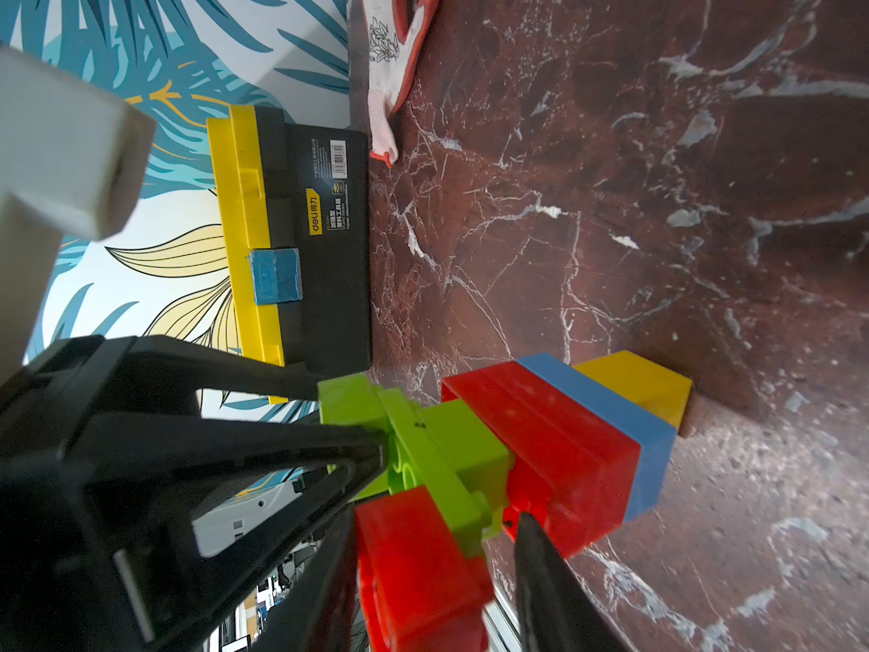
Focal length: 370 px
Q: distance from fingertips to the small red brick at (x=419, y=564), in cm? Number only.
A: 1.7
